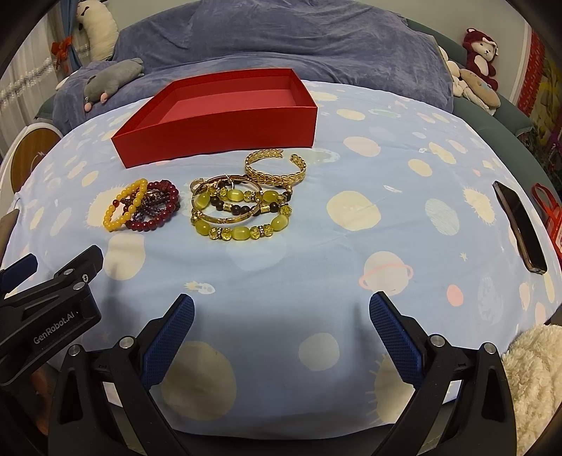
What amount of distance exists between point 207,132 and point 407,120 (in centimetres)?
34.7

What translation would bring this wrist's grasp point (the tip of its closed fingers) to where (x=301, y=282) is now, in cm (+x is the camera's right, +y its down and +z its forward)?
(1.1, -0.6, 1.1)

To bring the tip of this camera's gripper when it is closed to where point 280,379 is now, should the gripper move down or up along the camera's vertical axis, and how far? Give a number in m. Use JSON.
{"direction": "down", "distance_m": 0.045}

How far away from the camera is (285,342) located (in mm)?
118

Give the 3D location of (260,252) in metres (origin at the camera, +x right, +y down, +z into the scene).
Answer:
(-0.015, 0.011, 0.153)

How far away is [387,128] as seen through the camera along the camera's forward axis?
27.9 centimetres

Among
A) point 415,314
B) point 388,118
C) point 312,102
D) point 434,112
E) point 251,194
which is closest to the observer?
point 415,314

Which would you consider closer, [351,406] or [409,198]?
[351,406]

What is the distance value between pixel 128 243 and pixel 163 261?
0.045 metres

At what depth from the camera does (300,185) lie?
0.194 meters

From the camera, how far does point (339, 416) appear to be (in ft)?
0.293

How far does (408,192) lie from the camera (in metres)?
0.194

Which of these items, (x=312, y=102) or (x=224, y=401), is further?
(x=312, y=102)

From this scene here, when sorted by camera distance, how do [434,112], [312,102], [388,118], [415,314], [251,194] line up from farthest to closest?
[434,112], [388,118], [312,102], [251,194], [415,314]

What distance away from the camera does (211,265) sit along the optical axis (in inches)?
5.76

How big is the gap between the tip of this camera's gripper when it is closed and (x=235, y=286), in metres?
0.033

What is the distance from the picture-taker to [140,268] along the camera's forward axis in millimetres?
142

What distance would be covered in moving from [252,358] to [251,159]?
0.581 ft

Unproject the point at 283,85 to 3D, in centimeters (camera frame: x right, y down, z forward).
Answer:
(0.3, -29.7, 35.5)

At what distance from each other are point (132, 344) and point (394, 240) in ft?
0.595

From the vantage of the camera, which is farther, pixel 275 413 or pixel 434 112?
pixel 434 112

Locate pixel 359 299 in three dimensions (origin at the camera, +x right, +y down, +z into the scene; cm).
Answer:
(5.1, 4.1, 13.3)

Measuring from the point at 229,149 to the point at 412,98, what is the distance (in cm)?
102.3

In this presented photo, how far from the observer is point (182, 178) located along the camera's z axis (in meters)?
0.201

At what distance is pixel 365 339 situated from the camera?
0.117m

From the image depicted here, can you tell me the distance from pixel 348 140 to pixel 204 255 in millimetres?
215

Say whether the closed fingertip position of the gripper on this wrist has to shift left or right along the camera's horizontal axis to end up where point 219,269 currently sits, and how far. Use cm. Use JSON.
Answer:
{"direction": "left", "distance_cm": 4.4}
